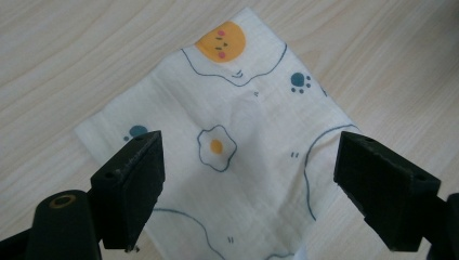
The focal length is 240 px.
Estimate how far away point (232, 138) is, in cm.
15.5
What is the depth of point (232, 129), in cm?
15.4
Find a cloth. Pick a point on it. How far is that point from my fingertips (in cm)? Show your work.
Where the fingertips would meet: at (249, 145), depth ≈ 11.4 cm
Cloth: at (246, 116), depth ≈ 15.8 cm
Forward = object depth - fingertip depth = 15.8 - 11.4 = 4.4 cm
Right of the fingertips ≈ 0.2 cm
Down from the fingertips ≈ -1.7 cm
Straight-line distance = sqrt(forward^2 + right^2 + down^2) = sqrt(4.4^2 + 0.2^2 + (-1.7)^2) = 4.7 cm
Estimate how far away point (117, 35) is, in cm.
17.5
